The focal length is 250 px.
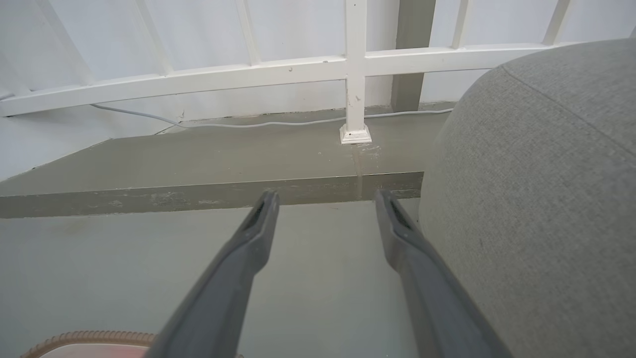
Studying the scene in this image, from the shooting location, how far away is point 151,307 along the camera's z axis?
1.295ft

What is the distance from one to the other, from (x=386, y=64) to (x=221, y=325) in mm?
526

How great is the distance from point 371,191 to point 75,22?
93.8 centimetres

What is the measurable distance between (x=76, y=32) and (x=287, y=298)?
93.5 centimetres

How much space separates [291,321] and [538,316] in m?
0.309

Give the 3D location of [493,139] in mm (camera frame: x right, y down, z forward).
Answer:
(142, -32, 194)

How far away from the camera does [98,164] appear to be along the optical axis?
627mm

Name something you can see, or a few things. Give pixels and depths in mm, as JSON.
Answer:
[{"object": "raised step", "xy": [198, 171], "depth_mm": 558}, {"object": "white railing post", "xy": [356, 74], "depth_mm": 500}, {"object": "grey upholstered seat", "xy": [536, 199], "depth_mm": 148}]

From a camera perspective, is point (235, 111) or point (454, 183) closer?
point (454, 183)

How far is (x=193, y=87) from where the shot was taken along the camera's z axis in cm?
51.6

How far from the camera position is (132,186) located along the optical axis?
1.764 ft

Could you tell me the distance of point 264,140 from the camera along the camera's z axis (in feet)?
2.105

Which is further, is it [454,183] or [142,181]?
[142,181]

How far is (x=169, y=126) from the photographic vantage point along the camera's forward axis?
2.534ft

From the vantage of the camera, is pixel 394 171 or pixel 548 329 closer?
pixel 548 329

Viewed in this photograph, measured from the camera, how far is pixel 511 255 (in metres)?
0.161

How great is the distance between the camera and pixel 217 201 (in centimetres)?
54.3

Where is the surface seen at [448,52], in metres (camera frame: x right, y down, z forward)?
(0.254, -0.245, 0.467)
